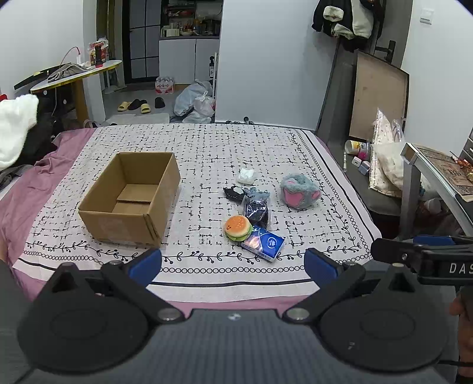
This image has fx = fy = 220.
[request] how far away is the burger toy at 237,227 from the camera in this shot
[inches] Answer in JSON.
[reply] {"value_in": 16.6}
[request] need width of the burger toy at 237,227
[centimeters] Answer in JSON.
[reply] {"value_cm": 5.5}
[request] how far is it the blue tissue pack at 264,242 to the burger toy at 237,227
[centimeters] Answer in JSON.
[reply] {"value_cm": 5.9}
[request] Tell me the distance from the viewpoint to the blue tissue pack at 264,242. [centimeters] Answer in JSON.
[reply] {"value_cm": 41.8}
